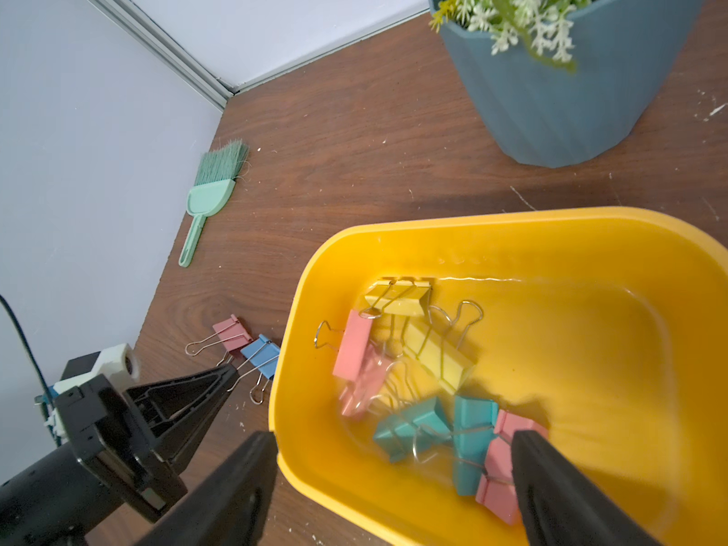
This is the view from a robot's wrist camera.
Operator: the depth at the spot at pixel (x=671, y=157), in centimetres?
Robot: 19.3 centimetres
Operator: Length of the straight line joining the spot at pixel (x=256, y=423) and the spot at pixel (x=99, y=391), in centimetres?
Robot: 13.4 centimetres
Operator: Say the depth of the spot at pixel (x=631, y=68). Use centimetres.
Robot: 14.2 centimetres
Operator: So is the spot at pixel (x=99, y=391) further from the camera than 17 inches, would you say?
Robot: nope
